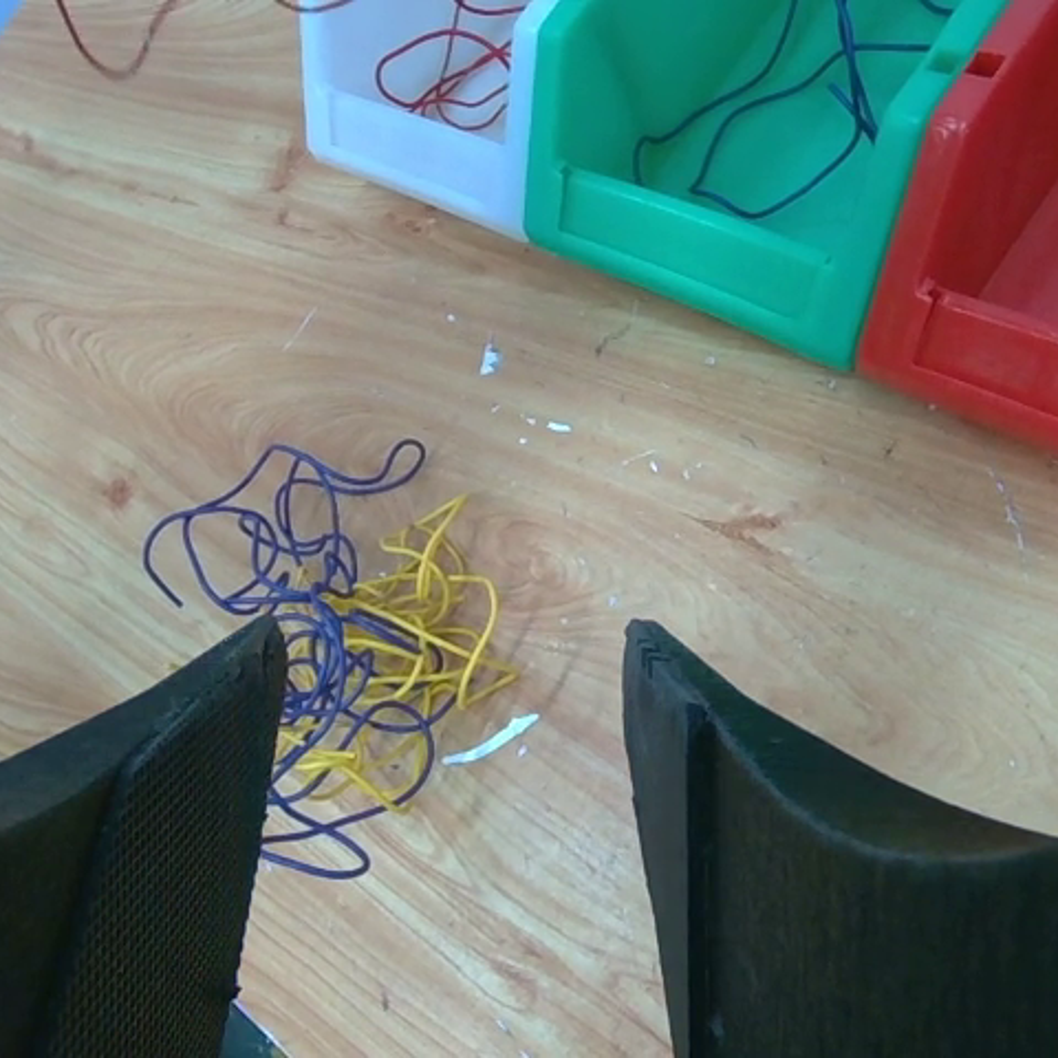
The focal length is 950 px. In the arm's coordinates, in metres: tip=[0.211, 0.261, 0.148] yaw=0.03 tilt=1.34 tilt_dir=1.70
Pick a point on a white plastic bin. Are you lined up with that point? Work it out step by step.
White plastic bin: at (459, 170)
Where the gripper would land if lowered straight down: (671, 792)
Error right in the image ≈ -0.047 m
Error up in the image ≈ 0.209 m
Image right, in the arm's axes = (cos(yaw), sin(yaw)) = (cos(0.03), sin(0.03)) = (1.000, 0.030)
Image up, in the arm's axes = (-sin(yaw), cos(yaw)) = (-0.030, 1.000)
Move = error right × image right + error up × image up = -0.047 × (1.000, 0.030) + 0.209 × (-0.030, 1.000) = (-0.053, 0.208) m
Target = tip + move = (0.211, 0.261) + (-0.053, 0.208) = (0.158, 0.469) m
Distance to move = √((-0.053)² + 0.208²) = 0.215 m
Lined up (within 0.02 m)? 0.215 ≥ 0.02, so no
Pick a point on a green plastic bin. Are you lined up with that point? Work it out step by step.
Green plastic bin: at (642, 56)
Where the gripper would land if lowered straight down: (671, 792)
Error right in the image ≈ 0.023 m (as if seen from straight overhead; perspective puts the point's pixel left of the landing spot)
Error up in the image ≈ 0.223 m
Image right, in the arm's axes = (cos(yaw), sin(yaw)) = (cos(0.03), sin(0.03)) = (1.000, 0.030)
Image up, in the arm's axes = (-sin(yaw), cos(yaw)) = (-0.030, 1.000)
Move = error right × image right + error up × image up = 0.023 × (1.000, 0.030) + 0.223 × (-0.030, 1.000) = (0.016, 0.224) m
Target = tip + move = (0.211, 0.261) + (0.016, 0.224) = (0.227, 0.485) m
Distance to move = √(0.016² + 0.224²) = 0.225 m
Lined up (within 0.02 m)? 0.225 ≥ 0.02, so no
